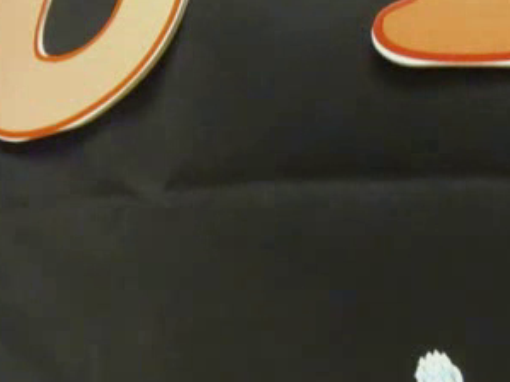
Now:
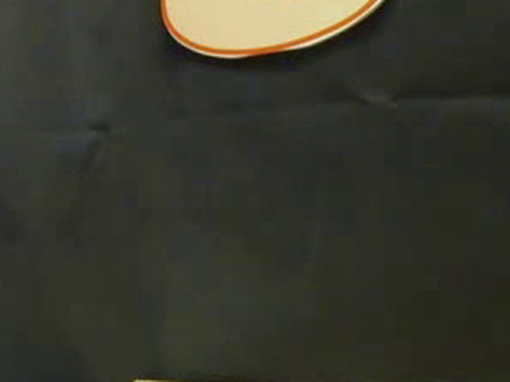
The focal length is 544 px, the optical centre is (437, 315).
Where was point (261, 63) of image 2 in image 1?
[43, 148]
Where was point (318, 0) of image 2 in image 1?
[95, 66]
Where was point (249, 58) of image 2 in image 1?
[32, 142]
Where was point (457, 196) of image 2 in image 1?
[241, 315]
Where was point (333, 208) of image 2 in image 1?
[106, 327]
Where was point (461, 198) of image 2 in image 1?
[245, 317]
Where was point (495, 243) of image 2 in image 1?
[292, 377]
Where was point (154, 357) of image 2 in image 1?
out of view
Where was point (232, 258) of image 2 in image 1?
[21, 378]
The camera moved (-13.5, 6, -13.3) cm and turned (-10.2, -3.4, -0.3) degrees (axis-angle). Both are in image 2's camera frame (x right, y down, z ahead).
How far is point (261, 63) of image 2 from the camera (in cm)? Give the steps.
In image 1: (43, 148)
Lens distortion: too large to triangulate
Depth ≈ 46.4 cm
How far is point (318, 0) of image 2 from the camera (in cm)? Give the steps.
In image 1: (95, 66)
Lens distortion: too large to triangulate
Depth ≈ 43.3 cm
